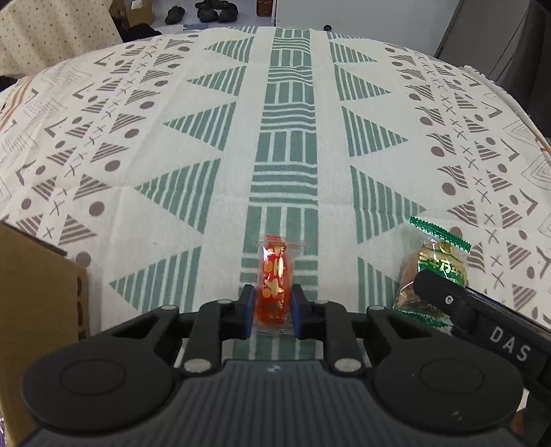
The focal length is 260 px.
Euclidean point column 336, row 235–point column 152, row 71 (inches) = 12.6
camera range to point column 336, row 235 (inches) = 7.3
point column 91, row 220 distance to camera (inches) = 7.1
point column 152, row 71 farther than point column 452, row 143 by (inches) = 1.7
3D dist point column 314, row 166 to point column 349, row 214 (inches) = 2.0
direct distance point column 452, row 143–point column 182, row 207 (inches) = 11.6
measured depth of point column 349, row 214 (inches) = 7.6
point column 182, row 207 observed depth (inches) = 7.5
